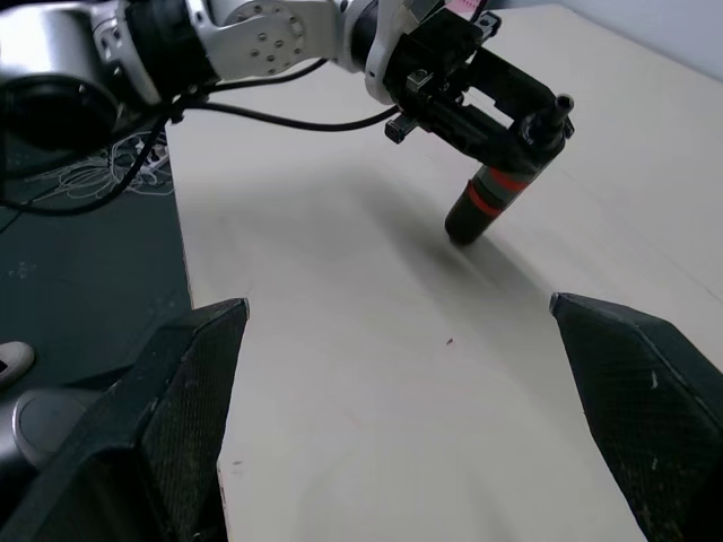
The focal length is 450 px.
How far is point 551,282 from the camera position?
354mm

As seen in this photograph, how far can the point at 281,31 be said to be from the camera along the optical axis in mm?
259

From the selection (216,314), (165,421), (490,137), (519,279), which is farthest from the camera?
(519,279)

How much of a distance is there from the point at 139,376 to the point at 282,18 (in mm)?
249

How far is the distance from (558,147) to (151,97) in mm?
245

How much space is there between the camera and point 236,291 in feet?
1.095

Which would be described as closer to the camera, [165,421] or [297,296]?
[165,421]

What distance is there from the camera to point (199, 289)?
332mm

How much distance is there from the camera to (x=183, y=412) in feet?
0.216

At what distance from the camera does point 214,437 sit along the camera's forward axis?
0.257 feet

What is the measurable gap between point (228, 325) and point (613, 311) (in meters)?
0.073

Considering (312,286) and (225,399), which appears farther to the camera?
(312,286)

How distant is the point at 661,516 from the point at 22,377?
4.632 ft

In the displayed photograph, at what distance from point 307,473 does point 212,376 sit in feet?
0.637

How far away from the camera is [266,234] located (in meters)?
0.375

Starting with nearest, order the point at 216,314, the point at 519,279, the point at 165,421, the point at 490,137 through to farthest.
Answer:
1. the point at 165,421
2. the point at 216,314
3. the point at 490,137
4. the point at 519,279

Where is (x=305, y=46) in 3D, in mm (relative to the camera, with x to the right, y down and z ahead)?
(-31, -138, 274)

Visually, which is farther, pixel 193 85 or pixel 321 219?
pixel 321 219

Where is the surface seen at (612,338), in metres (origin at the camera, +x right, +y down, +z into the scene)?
(0.045, 0.012, 0.078)

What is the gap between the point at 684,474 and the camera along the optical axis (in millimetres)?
61

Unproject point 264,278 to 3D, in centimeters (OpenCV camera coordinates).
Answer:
(-7.0, 0.6, 34.3)

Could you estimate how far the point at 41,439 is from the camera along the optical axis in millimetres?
358

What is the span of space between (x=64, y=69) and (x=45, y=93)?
0.016 meters
